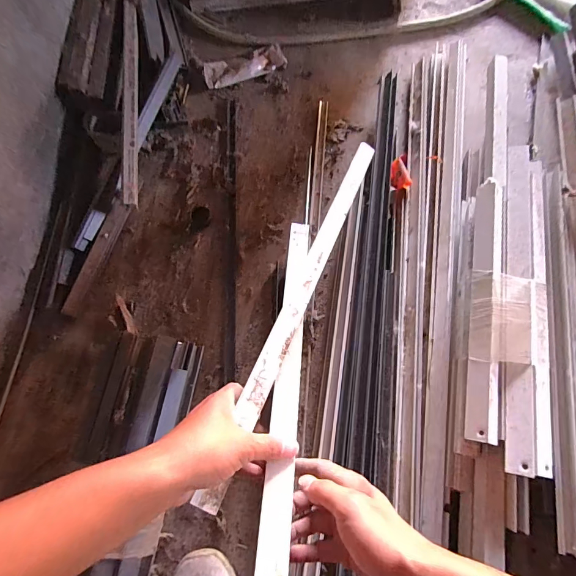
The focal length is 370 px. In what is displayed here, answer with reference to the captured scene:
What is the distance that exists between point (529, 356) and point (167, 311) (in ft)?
1.79

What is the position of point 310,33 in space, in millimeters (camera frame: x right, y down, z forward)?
(55, -628, 907)

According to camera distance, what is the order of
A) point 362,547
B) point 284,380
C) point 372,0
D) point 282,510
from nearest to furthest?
point 362,547, point 282,510, point 284,380, point 372,0

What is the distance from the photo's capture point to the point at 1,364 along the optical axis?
1.981 feet

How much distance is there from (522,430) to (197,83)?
0.88m

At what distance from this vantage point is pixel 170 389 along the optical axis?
0.50m

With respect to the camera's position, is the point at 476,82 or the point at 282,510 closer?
the point at 282,510

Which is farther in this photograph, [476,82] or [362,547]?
[476,82]

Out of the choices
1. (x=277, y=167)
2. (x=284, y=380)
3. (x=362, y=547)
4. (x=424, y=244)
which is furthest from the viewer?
(x=277, y=167)

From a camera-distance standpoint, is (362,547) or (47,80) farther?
(47,80)

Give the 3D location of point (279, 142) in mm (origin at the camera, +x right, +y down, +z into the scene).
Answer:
(-17, -306, 771)

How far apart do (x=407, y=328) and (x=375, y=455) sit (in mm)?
197

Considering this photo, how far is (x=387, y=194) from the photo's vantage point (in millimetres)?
666

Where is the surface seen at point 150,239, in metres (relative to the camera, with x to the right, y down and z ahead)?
(-0.261, -0.092, 0.695)

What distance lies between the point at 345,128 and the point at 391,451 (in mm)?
631

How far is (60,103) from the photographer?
0.71 meters

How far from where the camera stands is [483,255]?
51.4 cm

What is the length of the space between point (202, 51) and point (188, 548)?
99.8 centimetres

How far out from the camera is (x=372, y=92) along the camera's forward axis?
819 millimetres

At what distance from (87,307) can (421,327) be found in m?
0.57

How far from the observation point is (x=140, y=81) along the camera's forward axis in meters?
0.75

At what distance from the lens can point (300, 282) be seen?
1.541 ft

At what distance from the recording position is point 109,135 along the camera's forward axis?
77.0 cm
